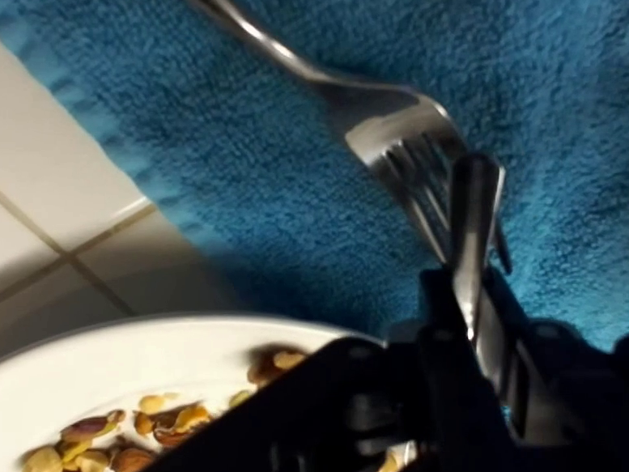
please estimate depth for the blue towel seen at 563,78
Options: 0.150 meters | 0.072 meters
0.150 meters
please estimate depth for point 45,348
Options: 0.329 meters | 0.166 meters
0.166 meters
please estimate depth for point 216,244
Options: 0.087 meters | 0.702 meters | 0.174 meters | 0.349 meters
0.174 meters
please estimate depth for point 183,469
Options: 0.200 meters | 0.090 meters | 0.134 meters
0.090 meters
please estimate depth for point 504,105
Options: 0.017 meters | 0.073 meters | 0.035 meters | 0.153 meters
0.153 meters
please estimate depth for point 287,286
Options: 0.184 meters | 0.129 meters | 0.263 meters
0.184 meters
